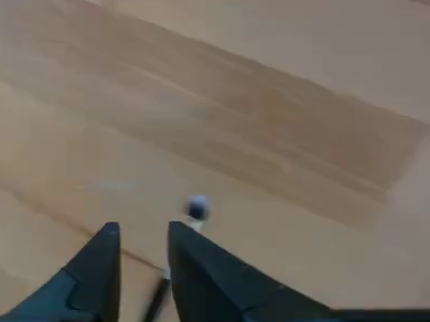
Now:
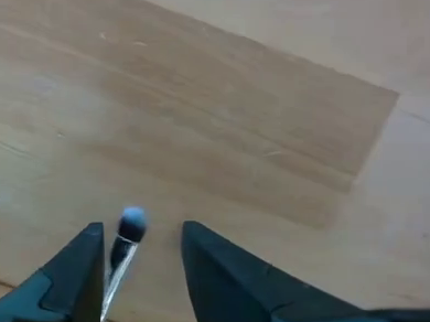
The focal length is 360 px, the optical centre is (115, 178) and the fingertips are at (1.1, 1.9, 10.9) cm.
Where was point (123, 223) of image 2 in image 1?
[193, 204]
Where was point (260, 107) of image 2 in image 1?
[308, 130]
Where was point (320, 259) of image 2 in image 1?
[355, 253]
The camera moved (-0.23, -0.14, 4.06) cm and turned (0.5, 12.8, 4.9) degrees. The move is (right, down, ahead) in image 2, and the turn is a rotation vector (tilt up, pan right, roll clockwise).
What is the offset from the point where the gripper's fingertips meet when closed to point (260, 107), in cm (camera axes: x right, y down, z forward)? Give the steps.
In image 1: (308, 130)
Lens distortion: small
With the camera's turn undone = (308, 130) rotated by (-0.5, -12.8, -4.9) degrees = (210, 125)
Shift in x = 210 - 260 = -50 px
Pixels from centre = 210 - 115 = 95 px
Depth = (focal length × move right - pixels from centre × move ahead) / shift = (360 × (-0.23) - 95 × 4.06) / (-50) = (-82.8 - 385.7) / (-50) = -468.5 / (-50) = 9.4 cm
Right of the camera = (x - centre x) × depth / focal length = (260 - 115) × 9.4 / 360 = 3.8 cm
Down from the camera = (y - centre y) × depth / focal length = (107 - 178) × 9.4 / 360 = -1.9 cm
Offset = (right, down, depth) - fingertips = (3.8, -1.9, 9.4) - (1.1, 1.9, 10.9) = (2.7, -3.8, -1.5) cm
Between the fingers? no
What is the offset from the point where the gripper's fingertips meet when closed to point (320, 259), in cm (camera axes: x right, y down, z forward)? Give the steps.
In image 1: (355, 253)
Lens distortion: small
With the camera's turn undone = (355, 253) rotated by (-0.5, -12.8, -4.9) degrees = (258, 232)
Shift in x = 258 - 320 = -62 px
Pixels from centre = 258 - 115 = 143 px
Depth = (focal length × move right - pixels from centre × move ahead) / shift = (360 × (-0.23) - 143 × 4.06) / (-62) = (-82.8 - 580.58) / (-62) = -663.38 / (-62) = 10.7 cm
Right of the camera = (x - centre x) × depth / focal length = (320 - 115) × 10.7 / 360 = 6.1 cm
Down from the camera = (y - centre y) × depth / focal length = (259 - 178) × 10.7 / 360 = 2.4 cm
Offset = (right, down, depth) - fingertips = (6.1, 2.4, 10.7) - (1.1, 1.9, 10.9) = (5.0, 0.5, -0.2) cm
Between the fingers? no
